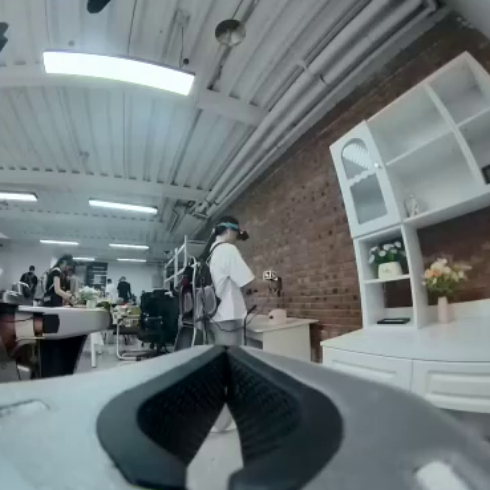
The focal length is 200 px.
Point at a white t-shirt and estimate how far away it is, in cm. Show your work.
Position in the image: (230, 271)
Edges: (229, 244), (235, 319)
Size in pixels = sqrt((235 - 229)^2 + (319 - 244)^2) = 75 px
Real size ≈ 49.5 cm
Distance from the camera = focal length * real size / size in pixels = 200 * 49.5 / 75 = 132.0 cm
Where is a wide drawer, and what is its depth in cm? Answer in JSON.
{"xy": [377, 368], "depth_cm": 53.3}
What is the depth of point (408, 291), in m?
0.950
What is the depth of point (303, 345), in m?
1.443
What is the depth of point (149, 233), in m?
4.286
